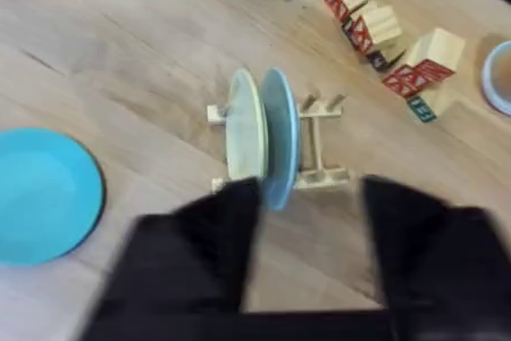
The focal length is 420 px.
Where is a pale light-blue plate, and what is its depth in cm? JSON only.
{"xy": [27, 184], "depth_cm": 34.8}
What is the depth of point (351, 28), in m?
0.407
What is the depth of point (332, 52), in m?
0.421
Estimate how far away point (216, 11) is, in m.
0.401
